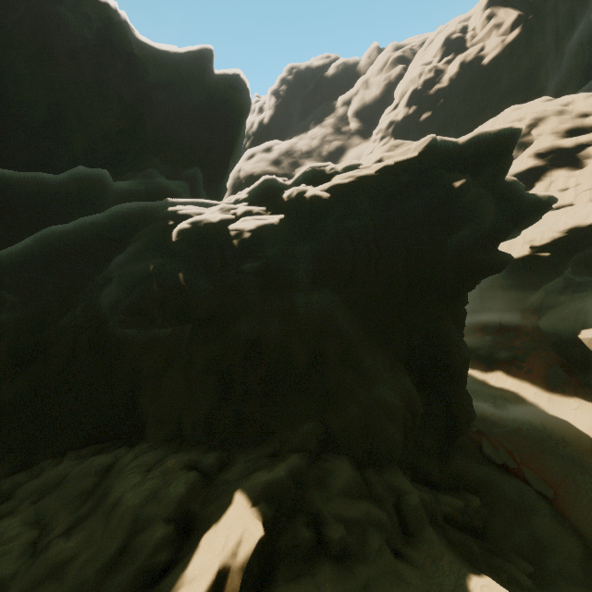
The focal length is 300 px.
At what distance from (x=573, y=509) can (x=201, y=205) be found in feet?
78.1

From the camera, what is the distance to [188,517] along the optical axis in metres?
7.62

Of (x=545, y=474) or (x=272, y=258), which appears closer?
(x=272, y=258)

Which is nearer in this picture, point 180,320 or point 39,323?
point 180,320

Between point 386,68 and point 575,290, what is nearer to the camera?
point 575,290

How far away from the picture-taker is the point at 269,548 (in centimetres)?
694

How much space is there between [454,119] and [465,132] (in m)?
2.85

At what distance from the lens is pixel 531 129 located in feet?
104

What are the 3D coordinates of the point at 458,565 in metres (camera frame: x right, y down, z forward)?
(3.82, 6.35, 6.97)

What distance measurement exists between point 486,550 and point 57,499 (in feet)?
46.8

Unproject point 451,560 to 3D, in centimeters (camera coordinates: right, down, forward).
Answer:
(375, 636, 712)

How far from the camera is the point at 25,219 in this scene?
16.7 meters

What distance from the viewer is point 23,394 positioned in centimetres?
1169

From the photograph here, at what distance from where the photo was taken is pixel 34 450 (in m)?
11.5

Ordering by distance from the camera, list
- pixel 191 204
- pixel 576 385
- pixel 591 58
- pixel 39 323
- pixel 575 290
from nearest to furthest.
pixel 39 323 → pixel 191 204 → pixel 576 385 → pixel 575 290 → pixel 591 58

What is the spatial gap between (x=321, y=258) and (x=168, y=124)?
32.4 metres

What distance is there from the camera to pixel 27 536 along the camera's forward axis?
813 cm

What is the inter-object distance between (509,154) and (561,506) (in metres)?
17.2

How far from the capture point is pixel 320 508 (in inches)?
313

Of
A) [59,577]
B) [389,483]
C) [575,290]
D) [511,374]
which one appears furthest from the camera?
[575,290]

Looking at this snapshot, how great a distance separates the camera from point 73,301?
12.7 m

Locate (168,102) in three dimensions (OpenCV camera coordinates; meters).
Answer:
(-15.08, -22.98, 35.09)

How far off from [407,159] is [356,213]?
3.64 metres
